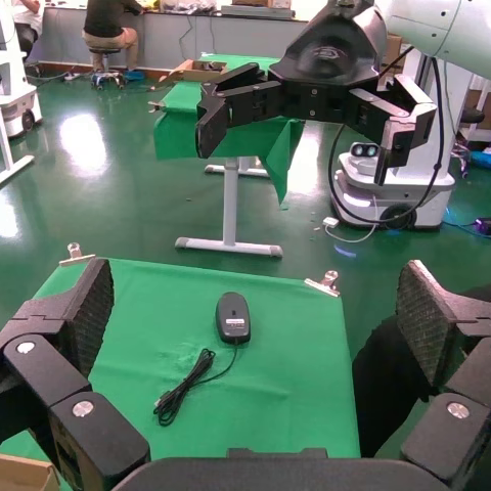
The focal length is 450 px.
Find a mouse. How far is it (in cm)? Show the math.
Location: (233, 316)
Opposite edges: (216, 318), (250, 318)
Size in the image = 250 - 216 = 34 px
Actual size: about 6.4 cm
Distance = focal length * actual size / size in the image = 450 * 6.4 / 34 = 84.7 cm
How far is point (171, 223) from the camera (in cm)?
255.1
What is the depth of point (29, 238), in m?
2.343
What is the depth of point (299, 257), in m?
2.254
